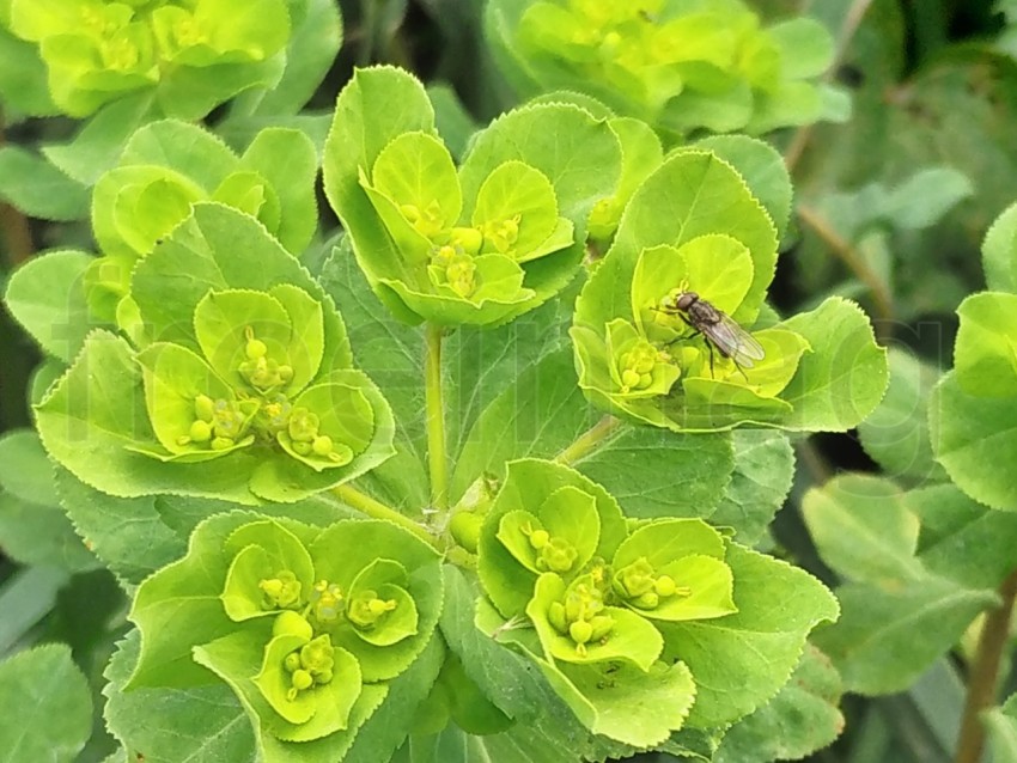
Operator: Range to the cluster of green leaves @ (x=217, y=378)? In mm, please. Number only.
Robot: 114
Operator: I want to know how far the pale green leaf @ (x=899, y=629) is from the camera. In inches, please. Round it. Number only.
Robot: 6
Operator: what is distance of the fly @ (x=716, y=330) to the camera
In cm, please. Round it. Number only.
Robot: 11
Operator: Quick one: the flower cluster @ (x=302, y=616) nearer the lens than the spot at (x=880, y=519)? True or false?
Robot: true
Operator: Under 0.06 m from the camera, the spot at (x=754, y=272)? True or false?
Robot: false
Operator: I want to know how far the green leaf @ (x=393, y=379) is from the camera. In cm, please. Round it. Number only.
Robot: 13
